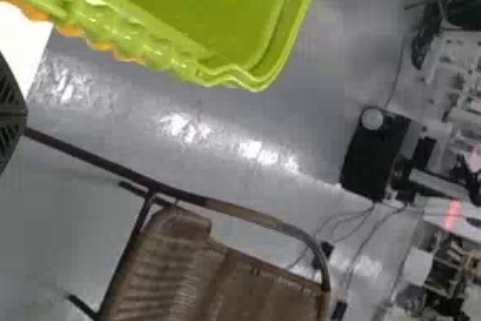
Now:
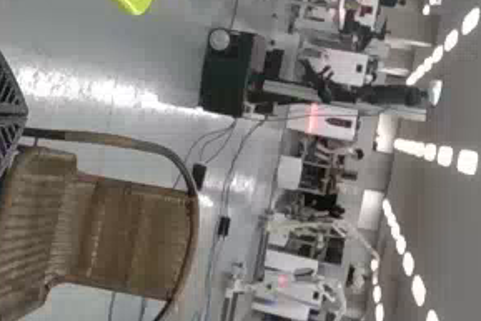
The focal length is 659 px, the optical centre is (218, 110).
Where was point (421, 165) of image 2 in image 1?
out of view
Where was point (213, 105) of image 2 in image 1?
[354, 185]
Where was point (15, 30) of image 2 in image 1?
[175, 80]
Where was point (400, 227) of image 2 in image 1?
out of view
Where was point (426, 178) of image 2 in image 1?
out of view
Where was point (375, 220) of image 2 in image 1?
out of view
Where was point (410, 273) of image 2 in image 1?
out of view
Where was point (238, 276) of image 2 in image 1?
out of view
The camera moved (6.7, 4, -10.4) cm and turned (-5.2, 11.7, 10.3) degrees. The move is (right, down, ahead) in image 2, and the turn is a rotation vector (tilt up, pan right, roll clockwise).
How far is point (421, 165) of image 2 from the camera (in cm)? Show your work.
In image 1: out of view, so can't triangulate
Depth by eye: about 880.6 cm
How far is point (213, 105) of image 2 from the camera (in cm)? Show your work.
In image 1: (354, 185)
Lens distortion: small
Without the rotation = (354, 185) rotated by (5.2, -11.7, -10.3) degrees = (223, 111)
Shift in x = 223 - 213 = 10 px
Pixels from centre = 223 - 218 = 5 px
Depth = (focal length * move right - pixels from centre * move ahead) / shift = (659 * 6.7 - 5 * (-10.4)) / 10 = (4415.3 - (-52)) / 10 = 4467.3 / 10 = 446.7 cm
